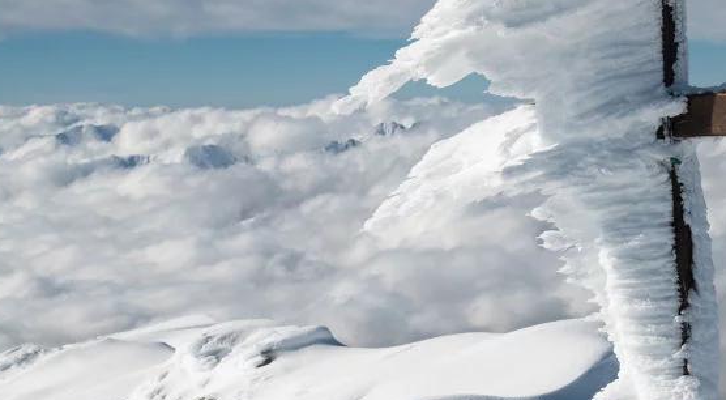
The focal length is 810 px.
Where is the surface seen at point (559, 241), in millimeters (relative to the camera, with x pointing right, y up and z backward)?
(2093, -434, -8338)

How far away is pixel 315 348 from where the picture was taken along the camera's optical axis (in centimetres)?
4626

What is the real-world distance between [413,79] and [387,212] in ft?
4.20

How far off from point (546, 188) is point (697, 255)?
1769 millimetres

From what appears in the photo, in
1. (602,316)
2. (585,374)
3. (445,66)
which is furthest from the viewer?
(585,374)

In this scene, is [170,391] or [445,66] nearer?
[445,66]

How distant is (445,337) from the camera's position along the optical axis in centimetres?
3822

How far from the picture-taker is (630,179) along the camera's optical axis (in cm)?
779

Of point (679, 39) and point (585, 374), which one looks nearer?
point (679, 39)

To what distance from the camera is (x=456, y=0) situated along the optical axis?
7164mm

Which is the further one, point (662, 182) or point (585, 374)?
point (585, 374)

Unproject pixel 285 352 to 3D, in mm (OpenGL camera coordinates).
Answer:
(-4272, -8703, -46872)

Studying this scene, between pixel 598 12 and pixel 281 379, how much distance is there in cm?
3775

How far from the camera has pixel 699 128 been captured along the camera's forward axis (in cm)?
720

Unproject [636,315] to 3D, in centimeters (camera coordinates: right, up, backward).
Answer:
(287, -121, -812)

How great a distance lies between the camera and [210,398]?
4466 cm

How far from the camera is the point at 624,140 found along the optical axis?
25.2 ft

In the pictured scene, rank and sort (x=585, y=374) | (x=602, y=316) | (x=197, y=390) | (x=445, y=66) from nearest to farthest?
(x=445, y=66)
(x=602, y=316)
(x=585, y=374)
(x=197, y=390)

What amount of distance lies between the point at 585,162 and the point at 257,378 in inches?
1518

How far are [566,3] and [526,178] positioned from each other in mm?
1722

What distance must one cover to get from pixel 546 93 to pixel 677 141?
137 centimetres

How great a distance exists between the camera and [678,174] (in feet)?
25.4

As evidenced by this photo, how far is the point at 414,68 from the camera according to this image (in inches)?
285
